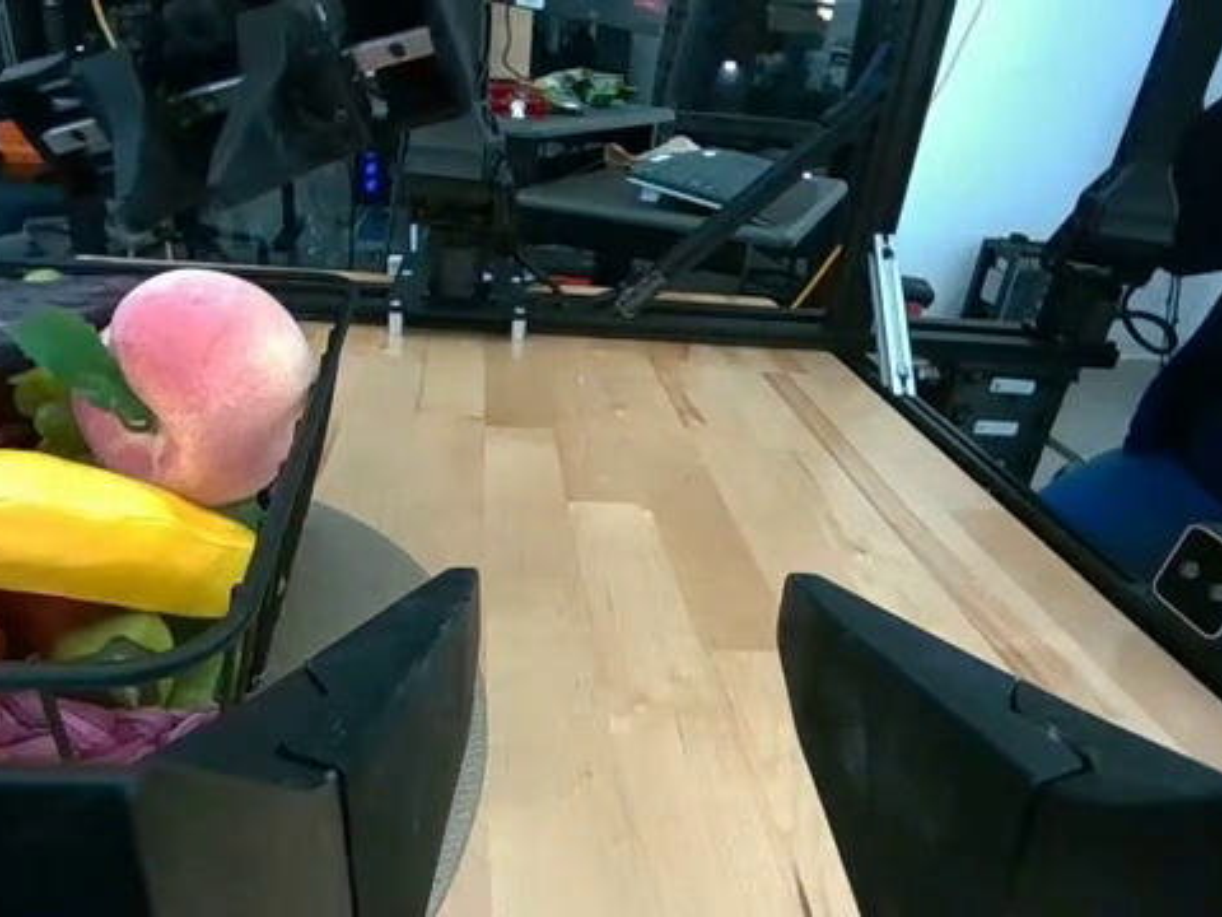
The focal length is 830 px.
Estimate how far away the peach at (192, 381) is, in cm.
25.8
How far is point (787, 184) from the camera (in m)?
0.738
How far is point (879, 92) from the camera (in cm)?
71.4
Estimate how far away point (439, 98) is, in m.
0.333
